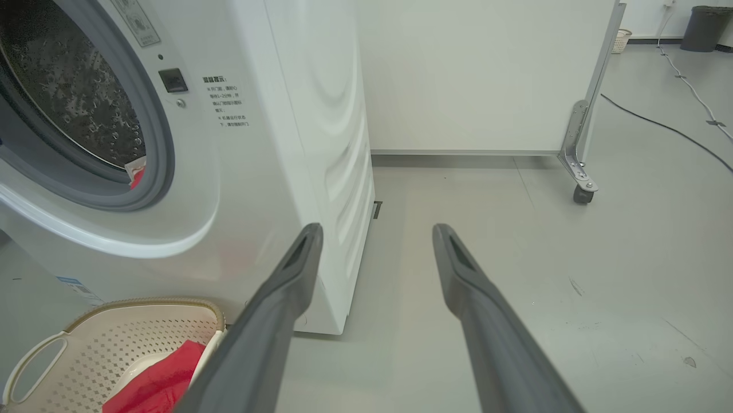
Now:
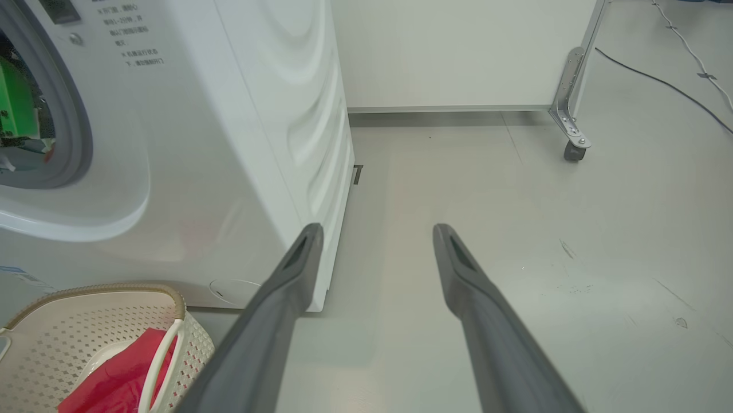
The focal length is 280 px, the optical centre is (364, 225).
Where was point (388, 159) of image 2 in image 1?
[406, 196]
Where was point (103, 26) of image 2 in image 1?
[209, 98]
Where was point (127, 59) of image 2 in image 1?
[221, 121]
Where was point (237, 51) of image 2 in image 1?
[296, 115]
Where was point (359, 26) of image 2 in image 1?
[384, 83]
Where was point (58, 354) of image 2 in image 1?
[102, 360]
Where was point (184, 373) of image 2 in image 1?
hidden
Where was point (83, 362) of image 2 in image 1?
[122, 370]
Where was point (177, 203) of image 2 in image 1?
[234, 228]
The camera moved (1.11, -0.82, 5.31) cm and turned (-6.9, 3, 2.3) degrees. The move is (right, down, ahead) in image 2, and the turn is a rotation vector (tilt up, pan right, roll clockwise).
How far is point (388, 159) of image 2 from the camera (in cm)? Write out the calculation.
Match in image 1: (406, 196)
Lens distortion: small
Corrected for the turn = (406, 196) rotated by (6.9, -3, -2.3) degrees = (390, 160)
Shift in x = 390 − 388 = 2 px, too small to triangulate
Depth ≈ 77.7 cm
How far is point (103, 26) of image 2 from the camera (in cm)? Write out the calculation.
Match in image 1: (209, 98)
Lens distortion: too large to triangulate
Depth ≈ 16.9 cm
